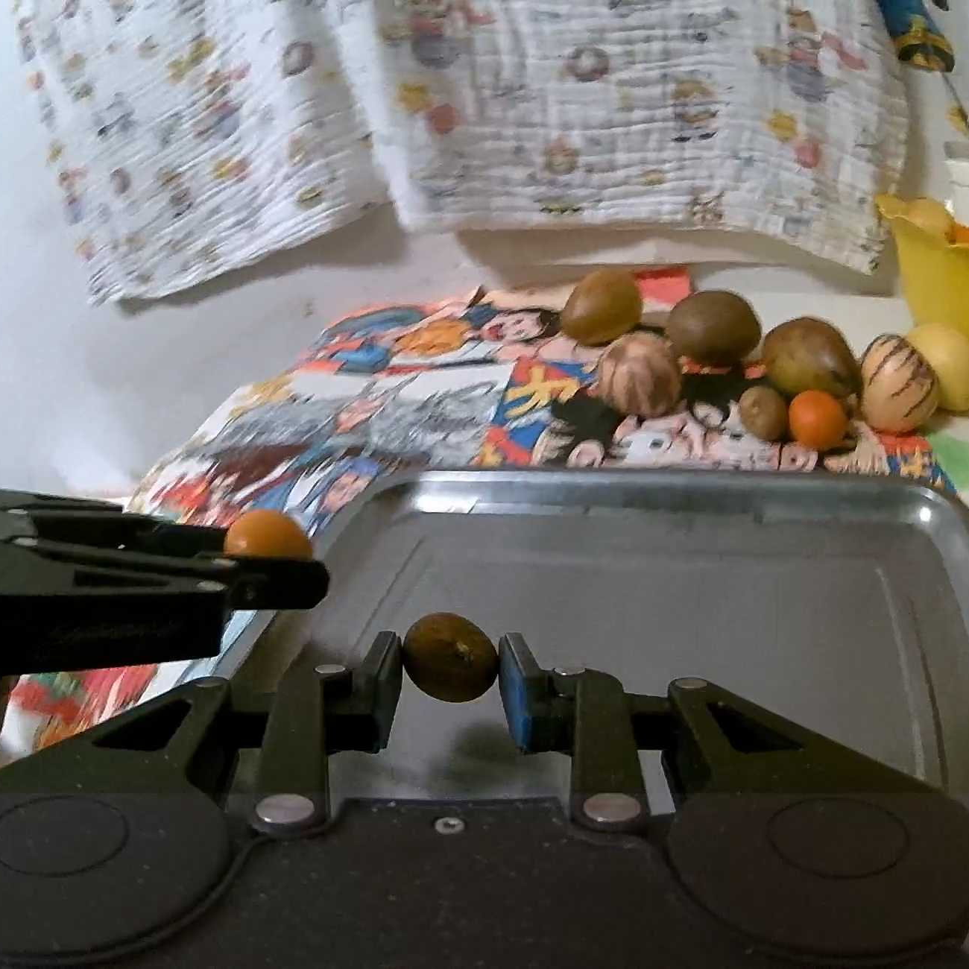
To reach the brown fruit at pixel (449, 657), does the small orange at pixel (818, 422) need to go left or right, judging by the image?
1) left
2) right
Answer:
1
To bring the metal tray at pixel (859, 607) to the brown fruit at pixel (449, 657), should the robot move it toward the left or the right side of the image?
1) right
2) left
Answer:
2
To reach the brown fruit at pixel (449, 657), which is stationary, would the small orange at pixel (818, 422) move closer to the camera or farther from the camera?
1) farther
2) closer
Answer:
2
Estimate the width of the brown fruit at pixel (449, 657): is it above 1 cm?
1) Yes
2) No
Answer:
1
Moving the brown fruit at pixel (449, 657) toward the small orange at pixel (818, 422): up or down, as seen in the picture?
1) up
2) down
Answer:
1
